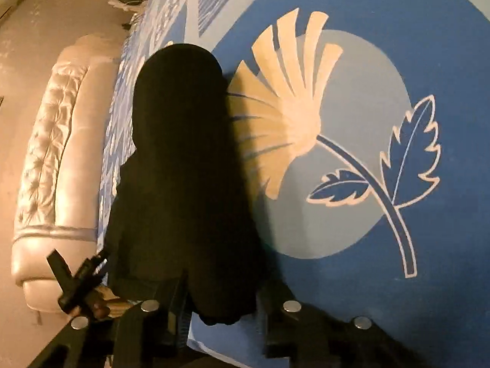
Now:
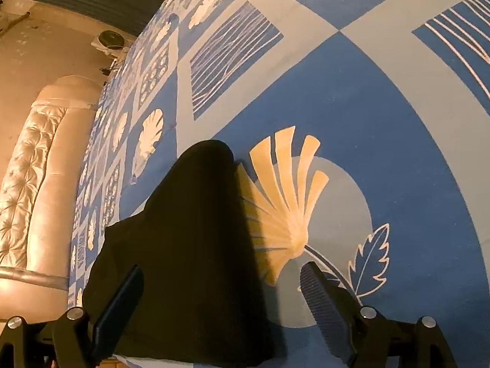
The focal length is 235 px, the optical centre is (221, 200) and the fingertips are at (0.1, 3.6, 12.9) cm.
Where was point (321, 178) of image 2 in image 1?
[333, 51]
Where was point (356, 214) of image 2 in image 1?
[384, 85]
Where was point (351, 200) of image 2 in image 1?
[376, 69]
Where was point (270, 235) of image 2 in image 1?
[271, 131]
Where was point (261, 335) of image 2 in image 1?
[248, 274]
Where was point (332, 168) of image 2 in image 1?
[346, 38]
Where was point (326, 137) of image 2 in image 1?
[335, 9]
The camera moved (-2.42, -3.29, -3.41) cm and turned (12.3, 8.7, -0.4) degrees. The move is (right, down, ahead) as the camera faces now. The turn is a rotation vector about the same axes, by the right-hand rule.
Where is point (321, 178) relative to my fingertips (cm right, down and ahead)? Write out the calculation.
Same point in image 1: (333, 51)
Lens distortion: too large to triangulate
Depth by eye: about 13.1 cm
Right of the camera: about 6.0 cm
Down from the camera: about -1.3 cm
Offset = (right, down, depth) - fingertips = (6.0, -1.3, 13.1) - (0.1, 3.6, 12.9) = (5.9, -4.9, 0.2) cm
Would the fingertips close on that exact spot? no
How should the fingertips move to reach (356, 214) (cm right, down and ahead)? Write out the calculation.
Same point in image 1: (384, 85)
Lens distortion: too large to triangulate
Depth by eye: about 11.0 cm
Right of the camera: about 7.1 cm
Down from the camera: about 0.8 cm
Offset = (right, down, depth) - fingertips = (7.1, 0.8, 11.0) - (0.1, 3.6, 12.9) = (7.0, -2.8, -1.9) cm
Would the fingertips close on that exact spot? no
